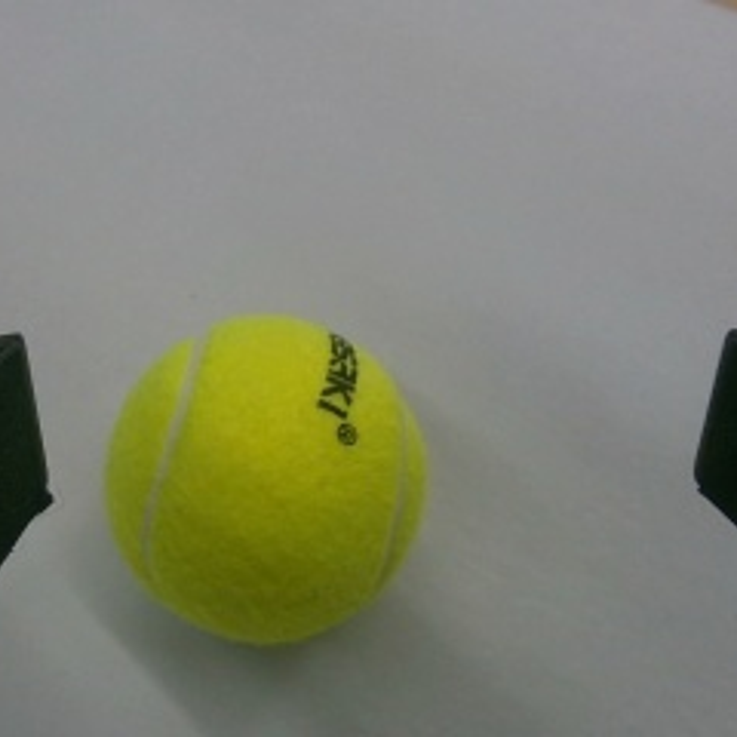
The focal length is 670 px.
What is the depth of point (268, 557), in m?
0.113
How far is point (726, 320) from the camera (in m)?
0.211
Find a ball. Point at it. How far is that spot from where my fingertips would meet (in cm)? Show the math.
Where the fingertips would meet: at (374, 407), depth ≈ 11.2 cm
Ball: at (268, 477), depth ≈ 11.1 cm
Ahead = object depth - fingertip depth = 11.1 - 11.2 = -0.1 cm
Right of the fingertips ≈ -1.8 cm
Down from the fingertips ≈ 1.2 cm
Total distance = √(ahead² + right² + down²) = √((-0.1)² + (-1.8)² + 1.2²) = 2.2 cm
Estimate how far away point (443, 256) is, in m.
0.226
